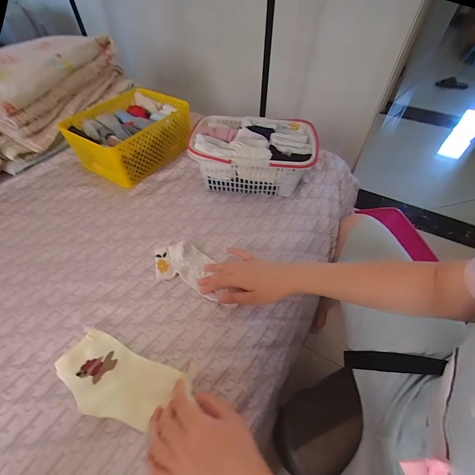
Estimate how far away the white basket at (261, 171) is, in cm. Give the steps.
Opposite edges: (187, 151), (318, 157)
Real size ≈ 32.1 cm
Size in pixels = sqrt((318 - 187)^2 + (157 - 151)^2) = 131 px
Focal length ≈ 250 px
Depth = focal length * real size / size in pixels = 250 * 32.1 / 131 = 61.3 cm
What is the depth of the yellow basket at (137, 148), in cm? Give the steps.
Opposite edges: (78, 159), (189, 108)
Real size ≈ 33.6 cm
Size in pixels = sqrt((189 - 78)^2 + (159 - 108)^2) = 122 px
Depth = focal length * real size / size in pixels = 250 * 33.6 / 122 = 68.9 cm
